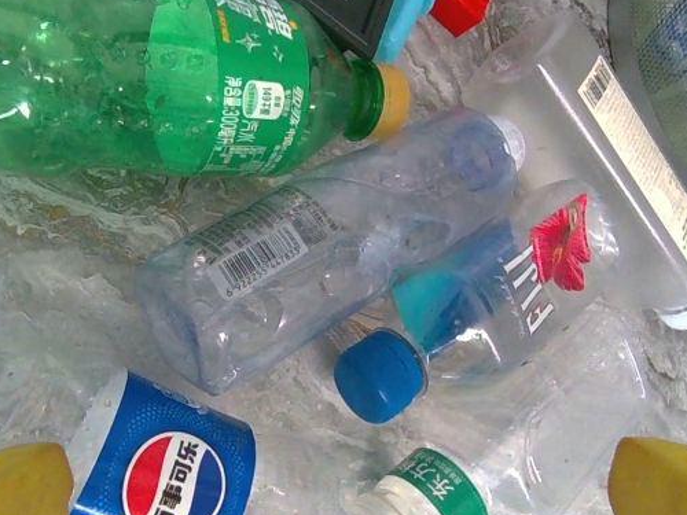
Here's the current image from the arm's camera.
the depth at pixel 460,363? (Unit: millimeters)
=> 210 millimeters.
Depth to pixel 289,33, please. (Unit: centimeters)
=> 16.5 centimeters.
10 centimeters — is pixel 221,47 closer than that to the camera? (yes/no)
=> No.
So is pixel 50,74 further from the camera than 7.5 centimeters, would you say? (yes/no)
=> Yes.
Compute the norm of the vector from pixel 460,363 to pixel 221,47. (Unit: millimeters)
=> 141 millimeters.
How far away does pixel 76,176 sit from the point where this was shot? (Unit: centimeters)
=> 18.3 centimeters.
